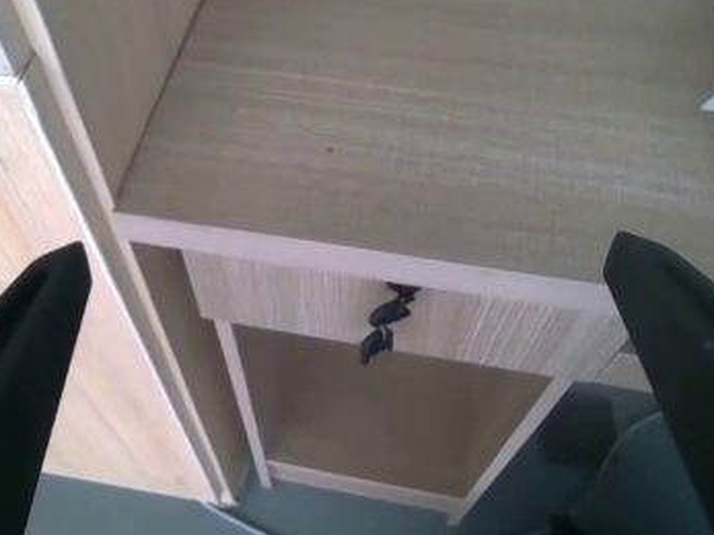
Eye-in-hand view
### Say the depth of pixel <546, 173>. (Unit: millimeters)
390 millimeters.

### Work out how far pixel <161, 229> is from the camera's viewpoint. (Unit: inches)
14.4 inches.

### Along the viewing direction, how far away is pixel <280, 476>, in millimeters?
889 millimeters.

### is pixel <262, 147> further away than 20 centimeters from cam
Yes.

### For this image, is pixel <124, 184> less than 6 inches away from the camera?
No.

